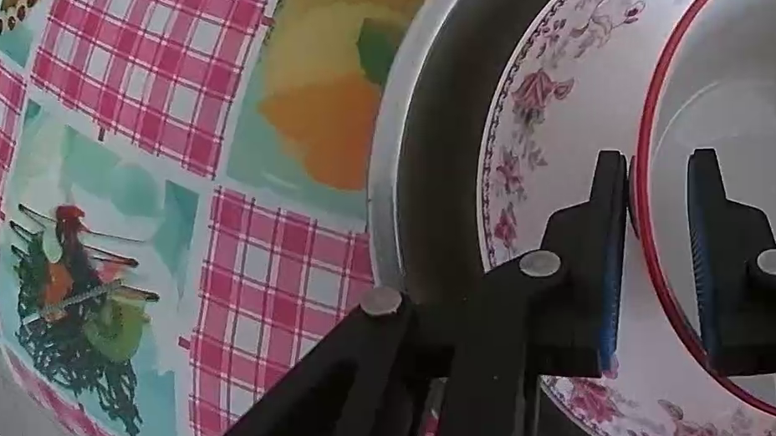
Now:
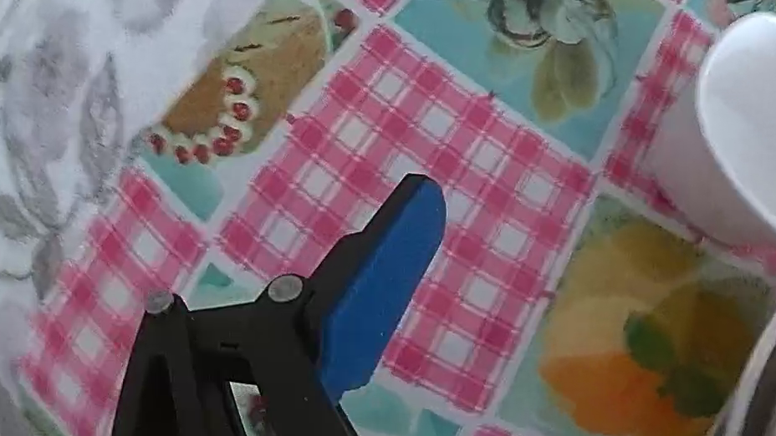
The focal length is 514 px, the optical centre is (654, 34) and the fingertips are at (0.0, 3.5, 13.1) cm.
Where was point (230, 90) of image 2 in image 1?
out of view
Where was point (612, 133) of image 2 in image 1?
out of view
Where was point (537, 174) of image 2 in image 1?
out of view
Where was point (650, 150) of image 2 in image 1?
out of view
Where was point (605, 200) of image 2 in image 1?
out of view
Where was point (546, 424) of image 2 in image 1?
[275, 178]
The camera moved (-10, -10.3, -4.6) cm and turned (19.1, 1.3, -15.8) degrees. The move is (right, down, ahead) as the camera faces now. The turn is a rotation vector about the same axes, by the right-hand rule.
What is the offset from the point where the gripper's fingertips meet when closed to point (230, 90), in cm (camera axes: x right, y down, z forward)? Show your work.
In image 1: out of view, so can't triangulate
Depth by eye ≈ 15.4 cm
Right of the camera ≈ -17.1 cm
Down from the camera ≈ 2.3 cm
From the fingertips = (right, down, depth) − fingertips = (-17.1, 2.3, 15.4) − (0.0, 3.5, 13.1) = (-17.1, -1.2, 2.3) cm
Between the fingers? no
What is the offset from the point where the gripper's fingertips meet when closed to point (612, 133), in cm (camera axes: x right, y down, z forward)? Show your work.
In image 1: out of view, so can't triangulate
Depth by eye ≈ 24.7 cm
Right of the camera = (x − centre x) × depth / focal length = (612 − 654) × 24.7 / 514 = -2.0 cm
Down from the camera = (y − centre y) × depth / focal length = (133 − 34) × 24.7 / 514 = 4.8 cm
From the fingertips = (right, down, depth) − fingertips = (-2.0, 4.8, 24.7) − (0.0, 3.5, 13.1) = (-2.0, 1.3, 11.6) cm
Between the fingers? no
